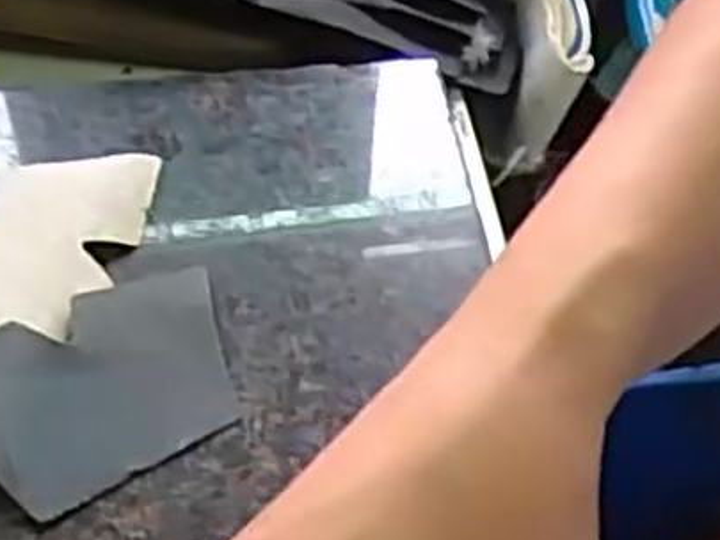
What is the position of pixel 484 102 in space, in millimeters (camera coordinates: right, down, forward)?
(51, -69, 504)

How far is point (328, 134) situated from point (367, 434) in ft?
0.693

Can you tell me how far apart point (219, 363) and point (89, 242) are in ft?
0.215

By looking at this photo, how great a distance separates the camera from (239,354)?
1.217 ft

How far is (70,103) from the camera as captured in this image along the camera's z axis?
456 millimetres

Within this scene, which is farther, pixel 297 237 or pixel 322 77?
pixel 322 77

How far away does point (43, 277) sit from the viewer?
383 millimetres

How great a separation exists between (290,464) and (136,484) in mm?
43

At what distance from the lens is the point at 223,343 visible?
37.3 centimetres

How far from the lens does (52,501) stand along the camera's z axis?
1.086ft

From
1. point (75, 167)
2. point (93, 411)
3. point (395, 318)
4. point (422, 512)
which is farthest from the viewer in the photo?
point (75, 167)

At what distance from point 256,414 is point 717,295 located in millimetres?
135

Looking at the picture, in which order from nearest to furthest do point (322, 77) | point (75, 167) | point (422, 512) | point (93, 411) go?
point (422, 512) → point (93, 411) → point (75, 167) → point (322, 77)

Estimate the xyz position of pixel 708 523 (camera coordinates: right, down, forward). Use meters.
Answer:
(0.240, 0.174, 0.857)

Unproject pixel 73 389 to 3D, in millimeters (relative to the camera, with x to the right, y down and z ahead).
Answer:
(-81, 34, 348)

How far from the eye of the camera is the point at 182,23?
500 millimetres

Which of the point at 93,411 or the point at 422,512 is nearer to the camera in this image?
the point at 422,512

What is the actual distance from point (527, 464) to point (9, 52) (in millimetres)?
357

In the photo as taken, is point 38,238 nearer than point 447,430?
No

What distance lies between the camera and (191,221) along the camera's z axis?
41.3 centimetres

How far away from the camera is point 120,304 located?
1.237 ft

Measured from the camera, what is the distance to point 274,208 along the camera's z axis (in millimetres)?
419

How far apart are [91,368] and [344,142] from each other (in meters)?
0.137
